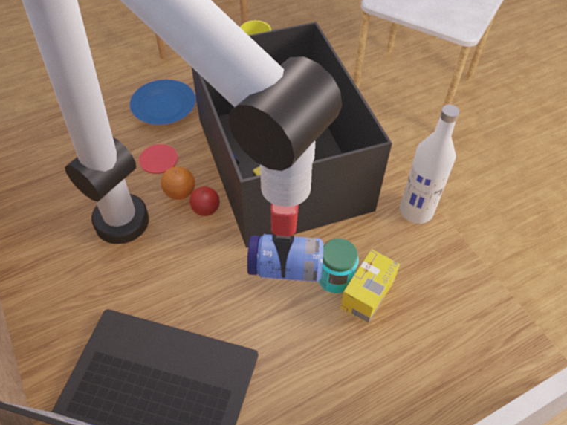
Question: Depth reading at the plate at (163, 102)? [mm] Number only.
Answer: 1431

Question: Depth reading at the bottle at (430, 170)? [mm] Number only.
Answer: 1081

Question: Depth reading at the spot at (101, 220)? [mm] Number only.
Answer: 1176

